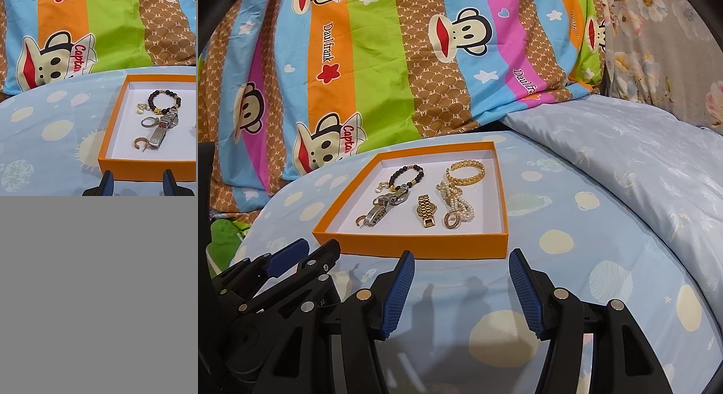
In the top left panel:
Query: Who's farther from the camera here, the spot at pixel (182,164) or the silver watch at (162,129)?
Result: silver watch at (162,129)
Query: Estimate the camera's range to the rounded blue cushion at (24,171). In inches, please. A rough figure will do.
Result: 7
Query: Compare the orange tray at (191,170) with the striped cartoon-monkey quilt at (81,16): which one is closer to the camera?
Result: orange tray
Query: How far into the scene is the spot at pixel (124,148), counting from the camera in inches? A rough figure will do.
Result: 8
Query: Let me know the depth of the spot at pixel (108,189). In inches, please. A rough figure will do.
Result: 4
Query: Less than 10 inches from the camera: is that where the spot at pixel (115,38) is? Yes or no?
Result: no
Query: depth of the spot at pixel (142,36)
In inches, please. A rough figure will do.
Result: 17
